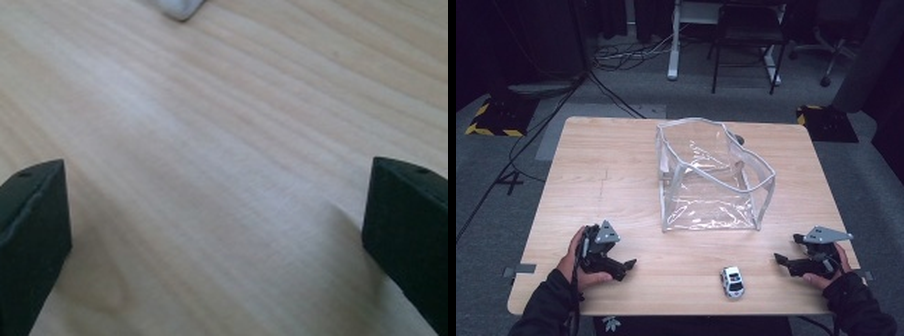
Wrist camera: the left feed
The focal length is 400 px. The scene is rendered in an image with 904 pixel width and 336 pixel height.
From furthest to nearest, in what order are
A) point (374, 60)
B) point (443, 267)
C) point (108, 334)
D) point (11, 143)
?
point (374, 60), point (11, 143), point (108, 334), point (443, 267)

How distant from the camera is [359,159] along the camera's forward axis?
0.394ft

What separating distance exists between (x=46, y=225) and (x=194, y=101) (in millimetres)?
65

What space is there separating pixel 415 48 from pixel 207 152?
0.084 metres

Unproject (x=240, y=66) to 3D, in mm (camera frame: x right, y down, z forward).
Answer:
(5, -34, 133)

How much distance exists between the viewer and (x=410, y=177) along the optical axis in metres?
0.080

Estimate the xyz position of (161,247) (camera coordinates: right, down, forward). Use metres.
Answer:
(-0.016, 0.021, 0.103)

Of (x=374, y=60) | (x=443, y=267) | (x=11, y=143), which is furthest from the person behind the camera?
(x=374, y=60)

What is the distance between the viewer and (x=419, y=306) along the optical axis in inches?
3.05

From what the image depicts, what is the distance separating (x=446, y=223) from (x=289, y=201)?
0.151 ft

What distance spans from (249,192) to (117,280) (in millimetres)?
42

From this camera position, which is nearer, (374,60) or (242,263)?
(242,263)

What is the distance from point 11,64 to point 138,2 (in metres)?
0.051

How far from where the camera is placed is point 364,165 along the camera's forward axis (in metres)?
0.119

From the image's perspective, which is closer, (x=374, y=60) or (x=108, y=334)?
(x=108, y=334)

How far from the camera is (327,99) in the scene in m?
0.129

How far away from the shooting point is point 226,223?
107 mm

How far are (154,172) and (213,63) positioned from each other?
0.045 meters

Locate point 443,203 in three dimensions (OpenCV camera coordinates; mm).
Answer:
(37, 6, 71)

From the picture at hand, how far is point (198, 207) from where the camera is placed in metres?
0.109

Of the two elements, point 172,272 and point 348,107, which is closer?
point 172,272

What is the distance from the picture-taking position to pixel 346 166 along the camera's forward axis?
0.118m

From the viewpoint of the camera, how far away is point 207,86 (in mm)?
128
